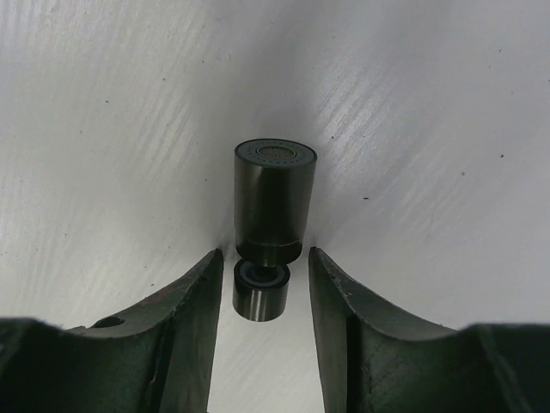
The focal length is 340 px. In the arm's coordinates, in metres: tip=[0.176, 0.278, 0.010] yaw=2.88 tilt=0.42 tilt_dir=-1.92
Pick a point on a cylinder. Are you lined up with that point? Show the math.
Cylinder: at (273, 168)
Where the gripper would land: (266, 255)
Gap right in the picture ≈ 0.002 m
Gap up in the picture ≈ 0.049 m
Picture right, in the arm's axes = (cos(yaw), sin(yaw)) = (cos(2.88), sin(2.88)) = (-0.966, 0.259)
Picture up, in the arm's axes = (-sin(yaw), cos(yaw)) = (-0.259, -0.966)
Move = gap right × picture right + gap up × picture up = 0.002 × (-0.966, 0.259) + 0.049 × (-0.259, -0.966) = (-0.015, -0.047) m
Target = tip + move = (0.176, 0.278) + (-0.015, -0.047) = (0.161, 0.231) m
Distance to move = √((-0.015)² + (-0.047)²) = 0.049 m
Lined up (within 0.02 m)? 0.049 ≥ 0.02, so no
